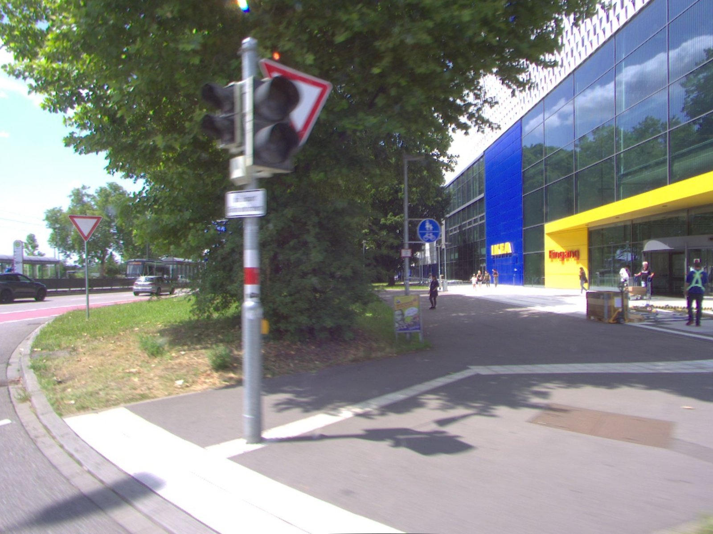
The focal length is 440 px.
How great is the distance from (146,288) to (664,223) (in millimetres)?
55409

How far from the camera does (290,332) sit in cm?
904

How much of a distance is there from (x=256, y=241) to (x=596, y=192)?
52.6 m

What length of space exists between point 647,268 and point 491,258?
1103 inches

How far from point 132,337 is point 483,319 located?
39.0 feet

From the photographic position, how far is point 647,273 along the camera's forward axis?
2062cm

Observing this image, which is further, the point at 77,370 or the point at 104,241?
the point at 104,241

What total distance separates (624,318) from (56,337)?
15089 mm

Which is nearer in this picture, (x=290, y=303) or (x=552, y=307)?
(x=290, y=303)

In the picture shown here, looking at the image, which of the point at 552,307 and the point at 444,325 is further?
the point at 552,307

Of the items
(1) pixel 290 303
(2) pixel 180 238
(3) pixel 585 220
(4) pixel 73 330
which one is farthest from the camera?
(3) pixel 585 220

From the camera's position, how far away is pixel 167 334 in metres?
9.28

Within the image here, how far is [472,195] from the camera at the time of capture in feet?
185

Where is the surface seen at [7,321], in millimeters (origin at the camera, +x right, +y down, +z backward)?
(-10751, 1635, -14172)

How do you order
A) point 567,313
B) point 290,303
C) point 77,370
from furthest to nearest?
point 567,313 > point 290,303 > point 77,370

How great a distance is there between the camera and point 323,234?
9.12 meters

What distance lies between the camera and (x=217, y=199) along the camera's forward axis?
957 cm

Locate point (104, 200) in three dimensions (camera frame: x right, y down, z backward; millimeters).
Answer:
(-45219, -11429, -81970)

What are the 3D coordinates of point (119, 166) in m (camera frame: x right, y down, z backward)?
(-5.47, -2.23, -10.51)

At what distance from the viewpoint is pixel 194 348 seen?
7909 millimetres

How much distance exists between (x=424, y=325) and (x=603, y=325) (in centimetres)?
564

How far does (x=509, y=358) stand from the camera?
8569 mm

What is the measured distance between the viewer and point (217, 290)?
355 inches
